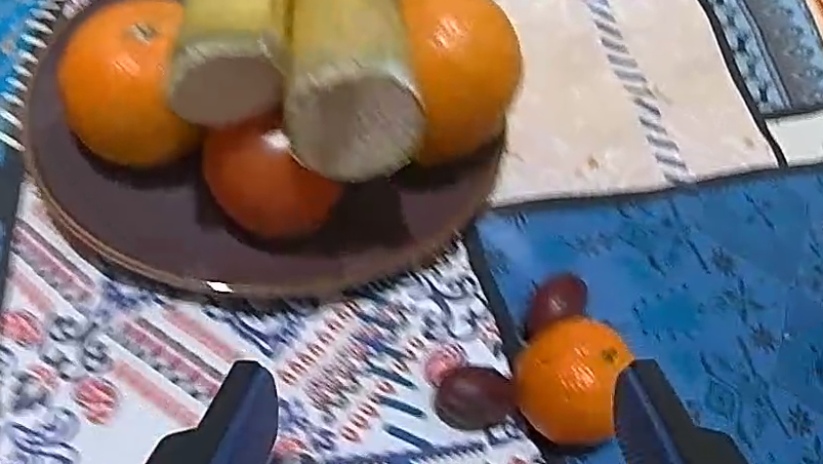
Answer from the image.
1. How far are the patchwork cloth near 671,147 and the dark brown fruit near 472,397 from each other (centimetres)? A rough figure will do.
16 cm
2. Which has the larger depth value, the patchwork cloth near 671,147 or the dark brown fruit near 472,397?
the patchwork cloth
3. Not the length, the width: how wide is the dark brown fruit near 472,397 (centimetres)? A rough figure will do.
2 cm
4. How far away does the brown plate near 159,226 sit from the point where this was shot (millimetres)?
195 mm
